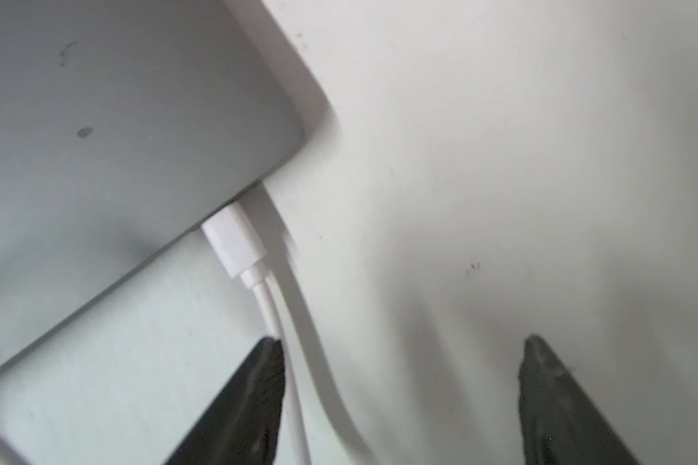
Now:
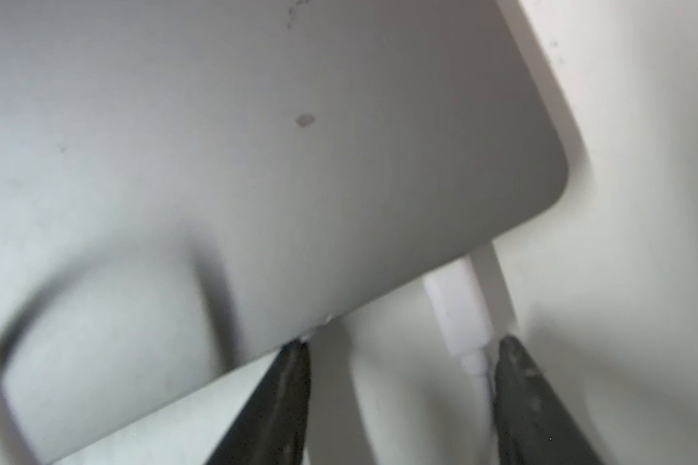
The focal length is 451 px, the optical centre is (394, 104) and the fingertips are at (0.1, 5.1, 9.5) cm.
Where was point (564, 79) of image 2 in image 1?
[309, 59]
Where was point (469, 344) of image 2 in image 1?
[243, 264]
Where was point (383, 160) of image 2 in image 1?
[156, 148]
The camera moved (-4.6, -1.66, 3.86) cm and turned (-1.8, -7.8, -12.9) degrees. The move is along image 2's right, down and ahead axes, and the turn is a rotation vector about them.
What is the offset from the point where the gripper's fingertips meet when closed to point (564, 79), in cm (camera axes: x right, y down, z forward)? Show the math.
Match in image 1: (309, 59)
Lens distortion: small
Without the rotation = (309, 59) rotated by (1.8, 7.8, 12.9) degrees = (384, 35)
Disparity in x = 384 - 564 = -180 px
Pixels from centre = 384 - 394 = -10 px
Depth = (focal length * move right - pixels from centre * move ahead) / disparity = (451 * (-4.6) - (-10) * 3.86) / (-180) = (-2074.6 - (-38.6)) / (-180) = -2036 / (-180) = 11.3 cm
Right of the camera = (x - centre x) * depth / focal length = (564 - 394) * 11.3 / 451 = 4.3 cm
Down from the camera = (y - centre y) * depth / focal length = (79 - 104) * 11.3 / 451 = -0.6 cm
From the fingertips = (right, down, depth) - fingertips = (4.3, -0.6, 11.3) - (0.1, 5.1, 9.5) = (4.2, -5.7, 1.8) cm
Would closing now pinch that exact spot? no
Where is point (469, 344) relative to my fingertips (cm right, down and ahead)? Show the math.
Match in image 1: (243, 264)
Lens distortion: small
Without the rotation = (243, 264) rotated by (1.8, 7.8, 12.9) degrees = (281, 213)
Disparity in x = 281 - 469 = -188 px
Pixels from centre = 281 - 394 = -113 px
Depth = (focal length * move right - pixels from centre * move ahead) / disparity = (451 * (-4.6) - (-113) * 3.86) / (-188) = (-2074.6 - (-436.18)) / (-188) = -1638.42 / (-188) = 8.7 cm
Right of the camera: about 1.4 cm
Down from the camera: about 4.3 cm
From the fingertips = (right, down, depth) - fingertips = (1.4, 4.3, 8.7) - (0.1, 5.1, 9.5) = (1.3, -0.8, -0.8) cm
Would closing now pinch that exact spot? maybe
